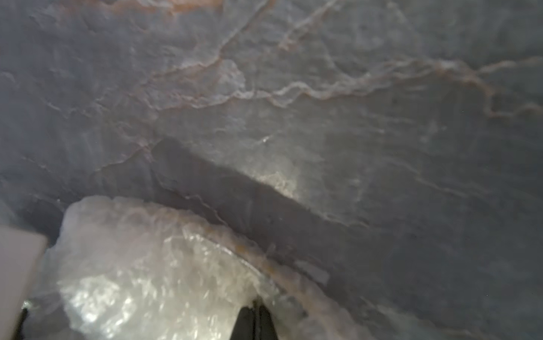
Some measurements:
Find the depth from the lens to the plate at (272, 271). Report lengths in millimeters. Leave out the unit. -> 89
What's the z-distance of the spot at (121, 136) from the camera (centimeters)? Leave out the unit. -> 9.7
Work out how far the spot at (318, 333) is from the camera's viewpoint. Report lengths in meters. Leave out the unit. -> 0.083
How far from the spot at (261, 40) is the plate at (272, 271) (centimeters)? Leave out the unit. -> 6.9
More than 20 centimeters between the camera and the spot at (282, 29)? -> No
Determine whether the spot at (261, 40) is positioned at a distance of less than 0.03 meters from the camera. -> No
